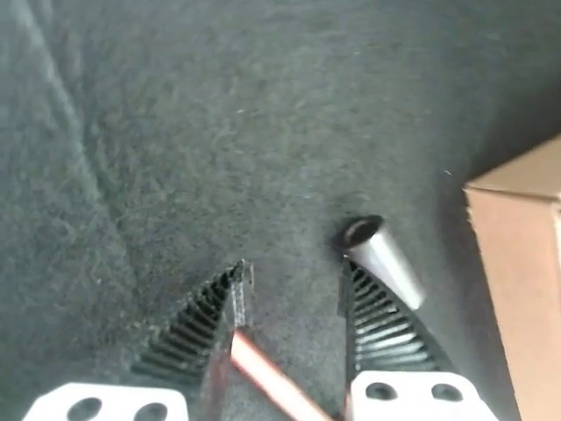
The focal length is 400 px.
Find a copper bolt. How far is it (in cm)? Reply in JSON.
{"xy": [263, 377], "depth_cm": 15.6}
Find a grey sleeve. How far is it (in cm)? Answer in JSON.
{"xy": [379, 256], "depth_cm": 14.3}
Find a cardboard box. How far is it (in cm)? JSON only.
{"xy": [517, 289], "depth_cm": 16.9}
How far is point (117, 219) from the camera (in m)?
0.135
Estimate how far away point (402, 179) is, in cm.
16.8
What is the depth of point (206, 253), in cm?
14.6
